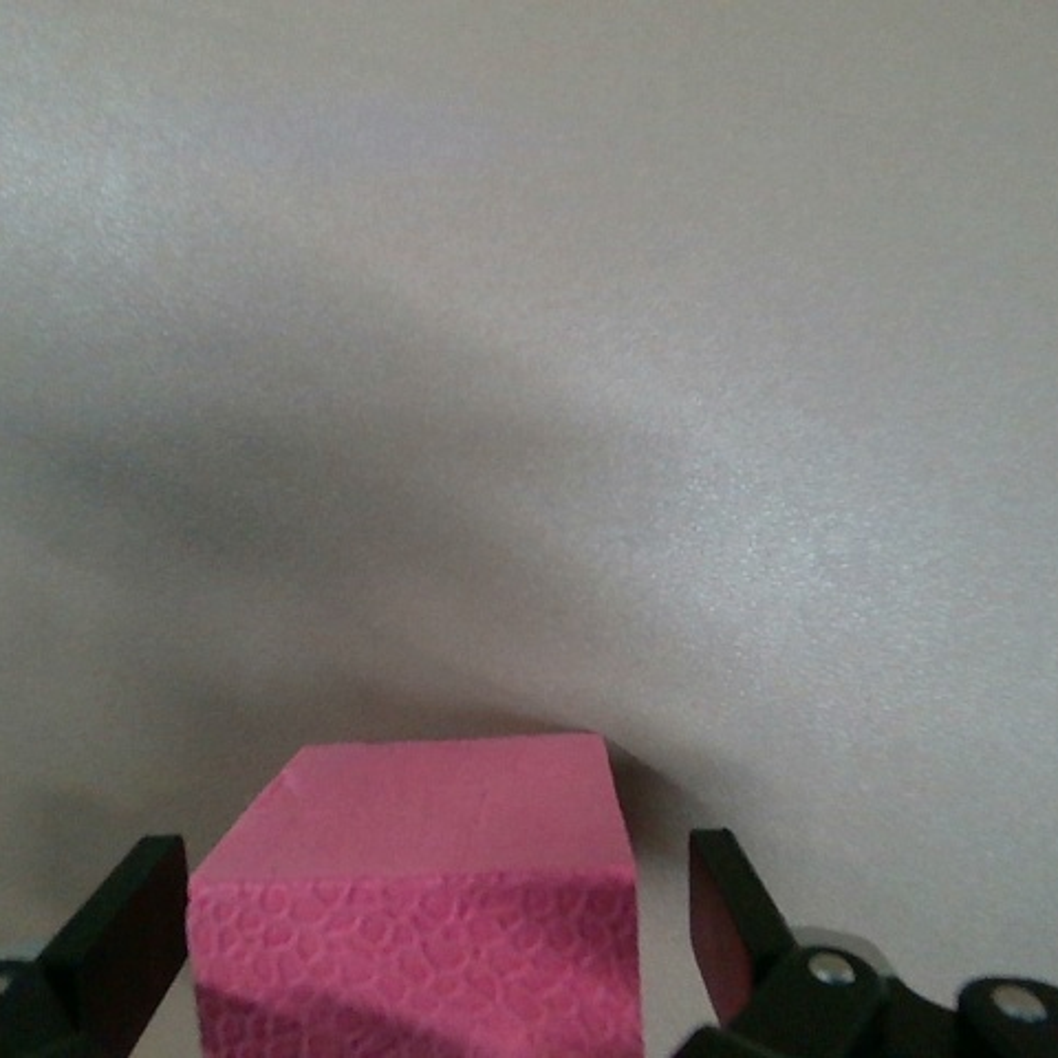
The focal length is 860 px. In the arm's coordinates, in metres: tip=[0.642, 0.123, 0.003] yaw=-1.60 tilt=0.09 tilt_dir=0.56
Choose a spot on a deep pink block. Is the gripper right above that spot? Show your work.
Deep pink block: at (415, 926)
Going straight down, the gripper lands at: (440, 842)
Offset right in the picture ≈ 0.003 m
Offset up in the picture ≈ 0.011 m, ignoring height (the point only appears below the landing spot because of the viewpoint)
Picture right, in the arm's axes = (cos(yaw), sin(yaw)) = (cos(-1.60), sin(-1.60)) = (-0.029, -1.000)
Picture up, in the arm's axes = (-sin(yaw), cos(yaw)) = (1.000, -0.029)
Move = offset right × picture right + offset up × picture up = 0.003 × (-0.029, -1.000) + 0.011 × (1.000, -0.029) = (0.011, -0.003) m
Goal = tip + move = (0.642, 0.123) + (0.011, -0.003) = (0.653, 0.120) m
Distance to move = √(0.011² + (-0.003)²) = 0.011 m
Lined up (within 0.02 m)? 0.011 < 0.02, so yes
